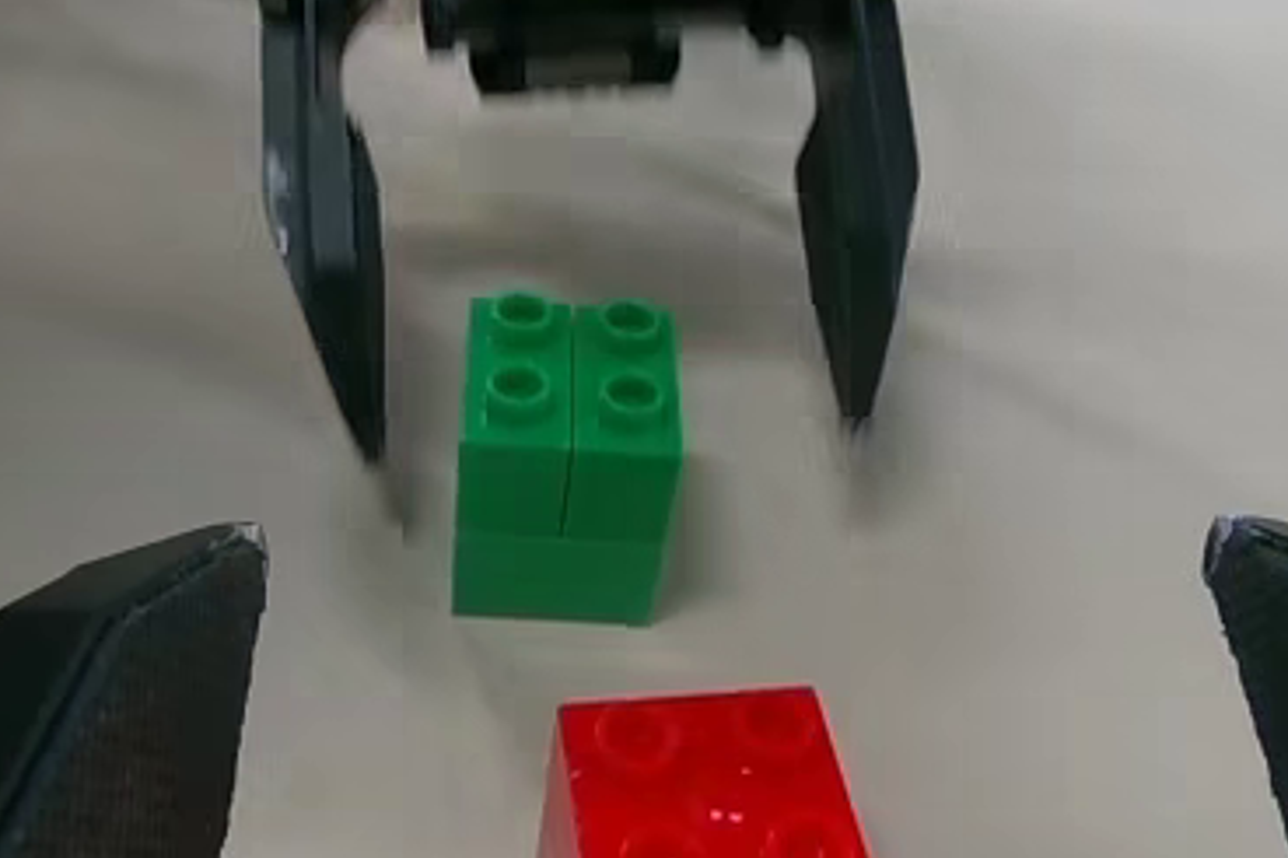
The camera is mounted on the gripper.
Query: How wide do my fingers need to spread to hold the green block near (621, 488)?
Result: Approximately 1.5 centimeters
Query: Figure out the length of the green block near (621, 488).
Result: Approximately 3.7 centimeters
